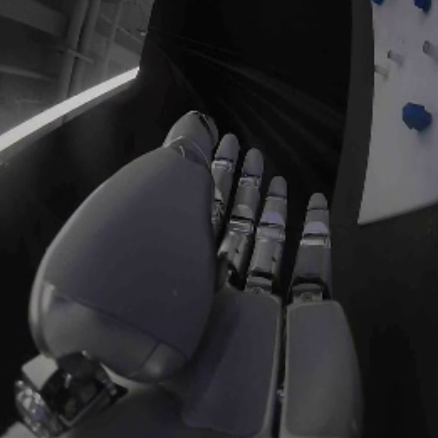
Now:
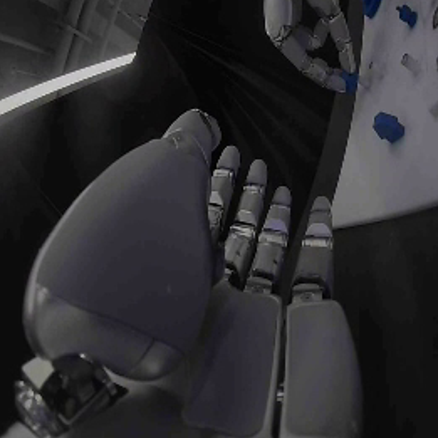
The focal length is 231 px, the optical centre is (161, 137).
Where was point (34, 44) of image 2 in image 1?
[36, 72]
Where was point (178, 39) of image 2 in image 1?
[180, 49]
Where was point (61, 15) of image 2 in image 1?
[61, 40]
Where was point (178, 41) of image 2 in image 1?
[181, 51]
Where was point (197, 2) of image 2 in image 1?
[195, 9]
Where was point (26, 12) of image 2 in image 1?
[25, 41]
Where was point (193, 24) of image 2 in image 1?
[194, 32]
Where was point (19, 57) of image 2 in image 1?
[22, 87]
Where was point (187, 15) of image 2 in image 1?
[187, 24]
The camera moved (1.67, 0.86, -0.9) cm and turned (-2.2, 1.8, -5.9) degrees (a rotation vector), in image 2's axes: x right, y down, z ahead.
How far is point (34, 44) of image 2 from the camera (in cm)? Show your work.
Same point in image 1: (36, 72)
Lens distortion: too large to triangulate
Depth by eye ~ 222.8 cm
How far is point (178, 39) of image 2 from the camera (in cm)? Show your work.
Same point in image 1: (180, 49)
Lens distortion: too large to triangulate
Depth by eye ~ 139.1 cm
